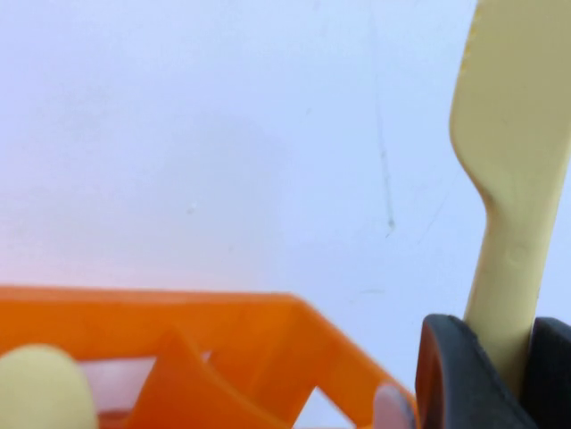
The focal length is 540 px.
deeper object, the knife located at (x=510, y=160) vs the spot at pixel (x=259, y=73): the spot at pixel (x=259, y=73)
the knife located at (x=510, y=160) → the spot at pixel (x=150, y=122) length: 14.3 cm
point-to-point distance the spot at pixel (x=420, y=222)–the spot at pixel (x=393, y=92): 7.9 cm
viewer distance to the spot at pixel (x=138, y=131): 21.0 cm
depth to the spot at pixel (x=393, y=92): 27.0 cm
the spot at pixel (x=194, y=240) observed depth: 24.1 cm
